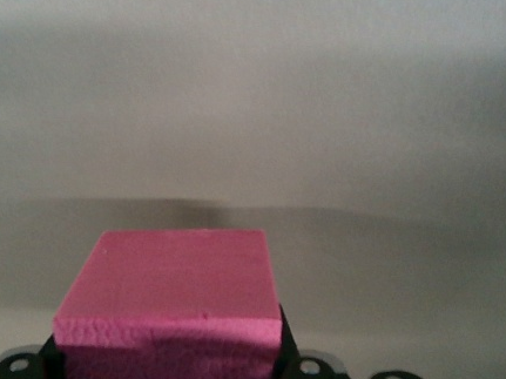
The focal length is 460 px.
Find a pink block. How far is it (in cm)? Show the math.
Location: (168, 319)
Edge pixels: (55, 336), (280, 336)
Apparent span = 280 − 55 = 225 px
Actual span ≈ 5.8 cm
Depth = focal length × actual span / apparent span = 460 × 5.8 / 225 = 11.9 cm
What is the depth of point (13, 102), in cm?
19.9
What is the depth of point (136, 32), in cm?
18.4
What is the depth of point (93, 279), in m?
0.14
